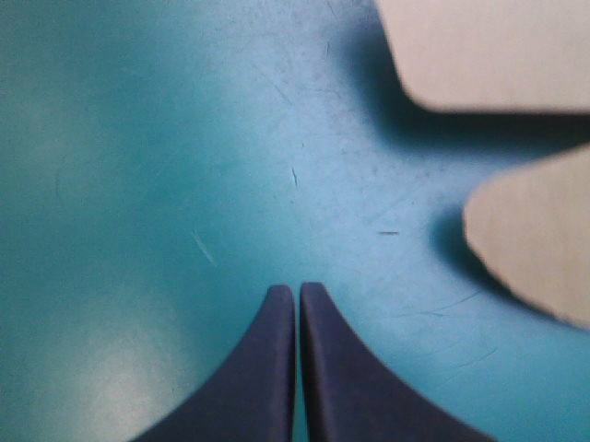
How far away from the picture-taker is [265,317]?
0.317 ft

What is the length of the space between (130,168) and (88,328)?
7.5 cm

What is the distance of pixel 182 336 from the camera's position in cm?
20.3

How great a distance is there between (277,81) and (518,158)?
0.123m

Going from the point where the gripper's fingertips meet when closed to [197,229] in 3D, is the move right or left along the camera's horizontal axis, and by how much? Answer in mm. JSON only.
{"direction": "left", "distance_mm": 45}

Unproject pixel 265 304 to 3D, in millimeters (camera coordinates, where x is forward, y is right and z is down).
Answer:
(103, -6, 24)

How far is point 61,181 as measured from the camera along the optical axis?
220 millimetres

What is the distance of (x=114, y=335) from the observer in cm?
20.4

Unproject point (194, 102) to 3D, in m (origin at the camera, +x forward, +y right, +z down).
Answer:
(0.229, -0.048, -0.048)

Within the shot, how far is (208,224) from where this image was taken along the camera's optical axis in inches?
8.45

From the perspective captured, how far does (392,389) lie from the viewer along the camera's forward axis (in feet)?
0.231

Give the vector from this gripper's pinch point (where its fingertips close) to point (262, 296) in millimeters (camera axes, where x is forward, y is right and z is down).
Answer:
(87, -15, 13)

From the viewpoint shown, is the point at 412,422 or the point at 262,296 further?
the point at 262,296

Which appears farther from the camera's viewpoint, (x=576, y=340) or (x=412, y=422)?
(x=576, y=340)

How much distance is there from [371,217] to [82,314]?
138 millimetres

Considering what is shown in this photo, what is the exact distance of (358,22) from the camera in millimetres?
238

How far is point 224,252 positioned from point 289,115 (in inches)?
2.94

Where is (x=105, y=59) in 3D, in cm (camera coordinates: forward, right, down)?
(23.4, -9.4, -7.1)

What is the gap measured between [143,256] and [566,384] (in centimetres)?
19.4

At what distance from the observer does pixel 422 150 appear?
0.222 m

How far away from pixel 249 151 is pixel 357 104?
0.193 ft

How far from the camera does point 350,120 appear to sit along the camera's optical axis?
0.740ft

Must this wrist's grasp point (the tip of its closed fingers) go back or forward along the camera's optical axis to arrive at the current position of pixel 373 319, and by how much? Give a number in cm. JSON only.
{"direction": "forward", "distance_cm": 8.4}

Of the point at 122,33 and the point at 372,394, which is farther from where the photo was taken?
the point at 122,33

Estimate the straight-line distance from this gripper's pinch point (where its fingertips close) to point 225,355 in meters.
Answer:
0.095
